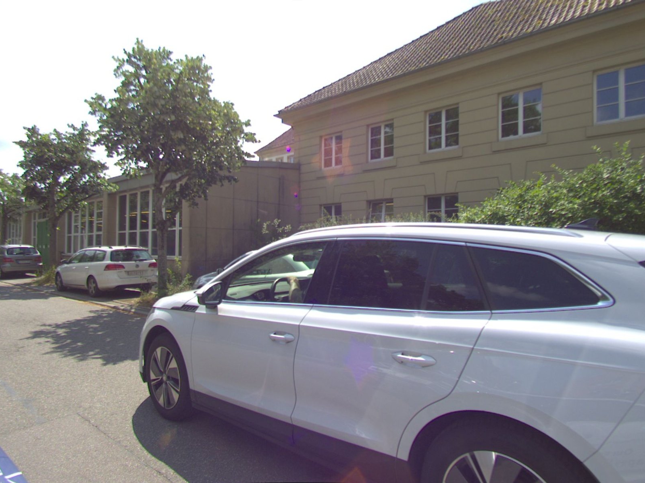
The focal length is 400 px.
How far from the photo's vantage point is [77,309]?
9554 millimetres

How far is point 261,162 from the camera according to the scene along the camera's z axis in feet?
57.5

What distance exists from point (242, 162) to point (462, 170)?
8183 millimetres

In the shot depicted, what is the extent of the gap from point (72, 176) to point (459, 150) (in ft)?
51.4

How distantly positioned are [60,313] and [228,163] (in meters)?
5.46

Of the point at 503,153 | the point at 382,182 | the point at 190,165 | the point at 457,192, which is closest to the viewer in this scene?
the point at 190,165

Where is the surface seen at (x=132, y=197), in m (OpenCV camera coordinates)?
(-10.17, -2.27, 20.93)

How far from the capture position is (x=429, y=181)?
1518 centimetres

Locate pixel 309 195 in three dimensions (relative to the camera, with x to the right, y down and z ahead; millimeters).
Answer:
(-618, -2130, 18975)

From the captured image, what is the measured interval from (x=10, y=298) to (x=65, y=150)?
5995mm

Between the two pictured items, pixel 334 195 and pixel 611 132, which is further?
pixel 334 195

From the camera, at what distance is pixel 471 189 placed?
14.2m

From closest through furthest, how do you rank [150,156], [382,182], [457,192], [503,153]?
1. [150,156]
2. [503,153]
3. [457,192]
4. [382,182]

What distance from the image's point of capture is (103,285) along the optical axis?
1096 cm

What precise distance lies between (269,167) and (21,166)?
413 inches

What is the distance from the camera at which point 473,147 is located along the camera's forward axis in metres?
14.2

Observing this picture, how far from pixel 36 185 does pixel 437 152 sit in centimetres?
1709

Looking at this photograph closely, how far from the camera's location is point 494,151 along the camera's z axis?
13734 millimetres

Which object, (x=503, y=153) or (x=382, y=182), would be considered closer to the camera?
(x=503, y=153)

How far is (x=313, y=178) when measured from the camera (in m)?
18.8

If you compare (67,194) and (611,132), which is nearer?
(611,132)

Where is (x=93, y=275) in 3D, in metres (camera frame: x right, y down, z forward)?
(-6.60, 0.97, 11.23)

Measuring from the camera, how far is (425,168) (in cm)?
1532
